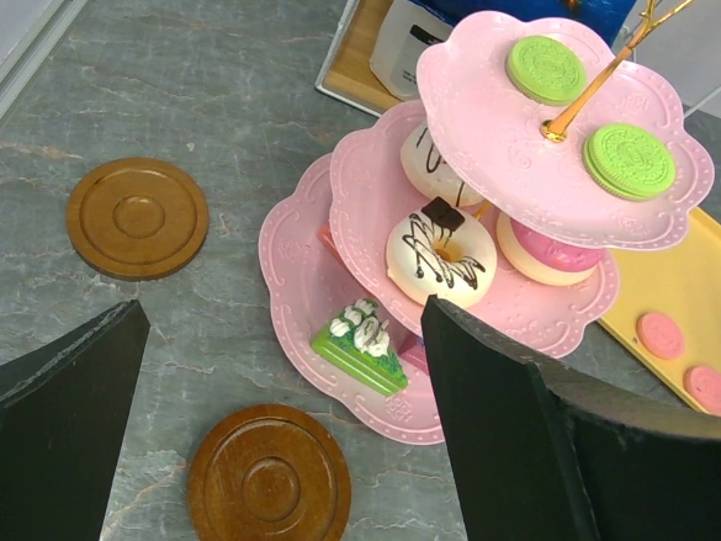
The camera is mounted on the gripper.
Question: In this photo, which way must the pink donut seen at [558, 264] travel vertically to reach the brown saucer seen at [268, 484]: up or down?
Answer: Down

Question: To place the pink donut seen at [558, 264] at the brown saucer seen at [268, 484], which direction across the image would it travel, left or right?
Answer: Left

